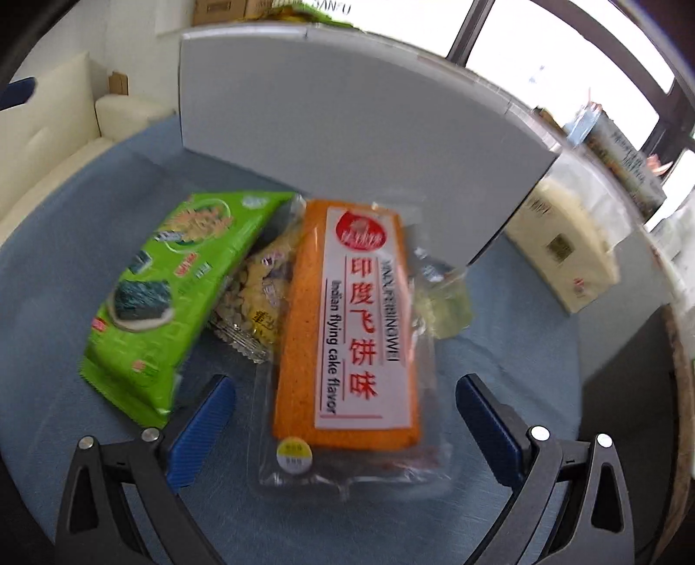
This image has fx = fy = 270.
Q: Making a two-panel strip of the green pack near [191, 273] and the orange pack near [346, 385] arranged as they are in the photo, which panel goes on the right, the orange pack near [346, 385] or the green pack near [191, 273]? Format: JSON
A: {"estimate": "the orange pack"}
Q: For the green pack near [191, 273] to have a larger x coordinate than the orange pack near [346, 385], which way must the x-axis increase across the image: right or left? Format: JSON
A: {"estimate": "left"}
